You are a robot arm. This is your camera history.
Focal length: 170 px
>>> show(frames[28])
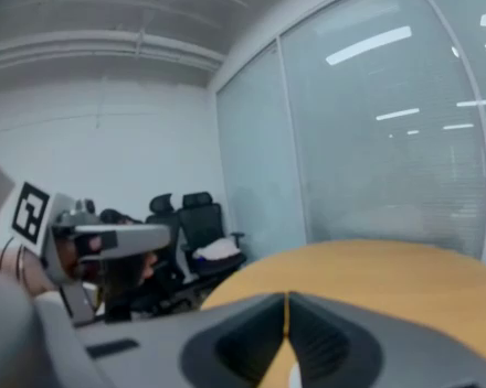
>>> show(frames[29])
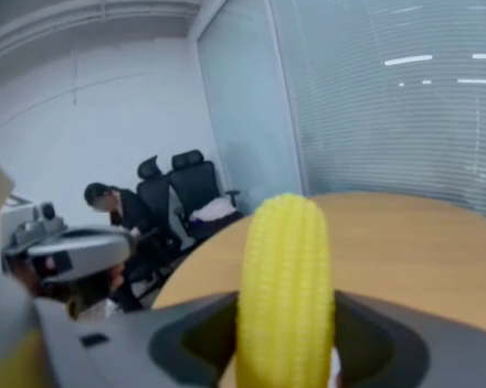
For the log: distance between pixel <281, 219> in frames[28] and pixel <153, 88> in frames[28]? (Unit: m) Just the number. 2.22
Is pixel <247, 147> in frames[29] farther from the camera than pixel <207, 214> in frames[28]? No
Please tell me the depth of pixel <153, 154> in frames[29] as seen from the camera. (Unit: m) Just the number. 1.76
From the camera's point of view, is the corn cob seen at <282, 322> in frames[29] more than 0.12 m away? No
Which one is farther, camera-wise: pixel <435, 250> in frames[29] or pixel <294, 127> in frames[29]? pixel <294, 127> in frames[29]
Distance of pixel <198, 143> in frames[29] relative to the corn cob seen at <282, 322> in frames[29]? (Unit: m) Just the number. 2.07
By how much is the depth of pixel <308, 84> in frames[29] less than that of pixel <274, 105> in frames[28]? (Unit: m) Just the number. 0.49
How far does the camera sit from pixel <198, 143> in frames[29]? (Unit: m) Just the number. 1.95
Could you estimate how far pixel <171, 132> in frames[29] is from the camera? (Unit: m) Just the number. 1.82
